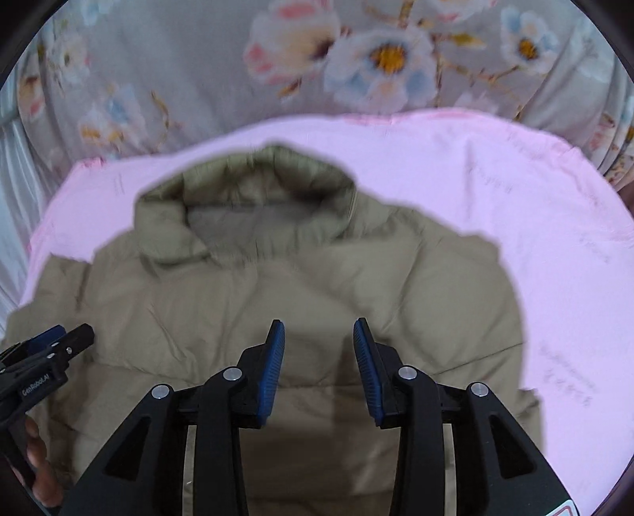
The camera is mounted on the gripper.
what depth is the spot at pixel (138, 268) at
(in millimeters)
about 206 mm
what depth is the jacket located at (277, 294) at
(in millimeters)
about 161 mm
